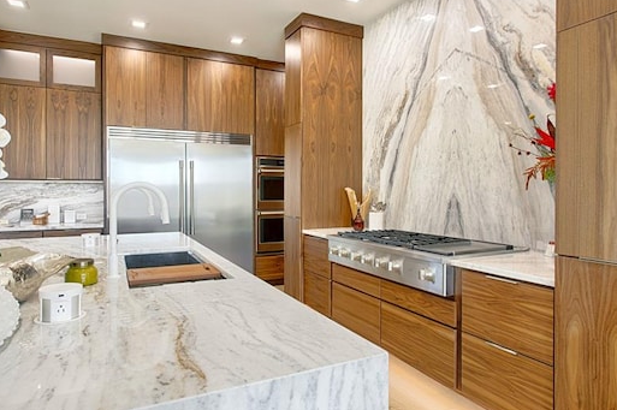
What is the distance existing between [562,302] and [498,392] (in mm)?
604

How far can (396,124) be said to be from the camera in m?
3.53

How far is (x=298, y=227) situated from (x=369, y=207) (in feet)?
2.36

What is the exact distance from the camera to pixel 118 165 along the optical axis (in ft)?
13.1

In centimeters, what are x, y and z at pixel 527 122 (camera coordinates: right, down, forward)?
(132, -51, 247)

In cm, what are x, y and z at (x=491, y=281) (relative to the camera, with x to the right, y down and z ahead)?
(90, 38, 202)

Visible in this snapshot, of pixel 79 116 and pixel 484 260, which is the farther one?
pixel 79 116

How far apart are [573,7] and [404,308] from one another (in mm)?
1785

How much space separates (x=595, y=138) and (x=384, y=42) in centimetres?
245

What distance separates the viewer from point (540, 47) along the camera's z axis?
237 centimetres

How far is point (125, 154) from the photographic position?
4026 mm

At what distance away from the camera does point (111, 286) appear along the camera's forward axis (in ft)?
4.46

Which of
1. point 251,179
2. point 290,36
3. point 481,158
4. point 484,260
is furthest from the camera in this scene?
point 251,179

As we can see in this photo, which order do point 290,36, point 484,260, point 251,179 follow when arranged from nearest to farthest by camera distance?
point 484,260, point 290,36, point 251,179

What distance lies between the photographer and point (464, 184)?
2.89 m

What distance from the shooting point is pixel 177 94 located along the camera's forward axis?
4.33 meters

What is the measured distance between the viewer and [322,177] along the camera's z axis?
376 cm

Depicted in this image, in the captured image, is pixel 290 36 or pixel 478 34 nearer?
pixel 478 34

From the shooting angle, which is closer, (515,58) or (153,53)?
(515,58)

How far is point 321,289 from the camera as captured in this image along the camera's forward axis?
3460mm

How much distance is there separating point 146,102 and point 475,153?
11.0 ft

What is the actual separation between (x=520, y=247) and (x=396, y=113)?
155 centimetres

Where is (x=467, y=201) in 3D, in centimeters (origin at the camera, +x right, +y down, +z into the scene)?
(112, -3, 288)
